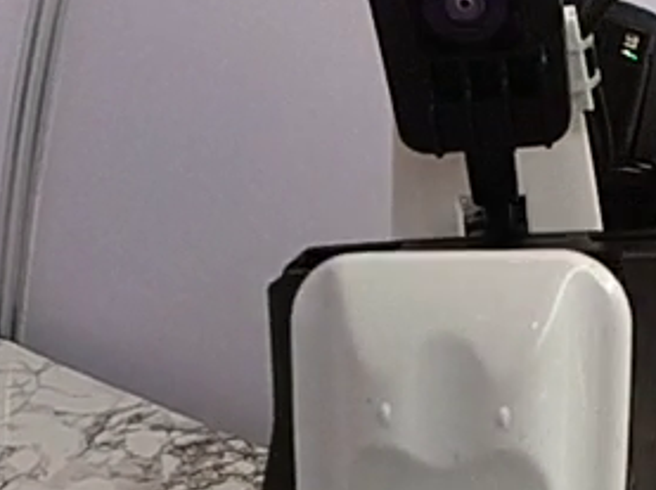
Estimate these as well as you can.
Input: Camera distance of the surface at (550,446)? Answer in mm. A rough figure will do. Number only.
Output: 103
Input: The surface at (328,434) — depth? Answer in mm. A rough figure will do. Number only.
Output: 113
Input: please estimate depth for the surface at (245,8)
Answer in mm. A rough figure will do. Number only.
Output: 784
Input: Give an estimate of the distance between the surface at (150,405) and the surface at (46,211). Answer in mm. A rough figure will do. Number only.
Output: 273
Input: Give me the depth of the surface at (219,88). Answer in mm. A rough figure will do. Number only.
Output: 805
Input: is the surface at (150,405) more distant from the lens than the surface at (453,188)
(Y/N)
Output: Y
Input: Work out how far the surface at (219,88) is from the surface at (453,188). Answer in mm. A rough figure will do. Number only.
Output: 667
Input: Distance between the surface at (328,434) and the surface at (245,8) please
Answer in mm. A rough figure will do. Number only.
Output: 727
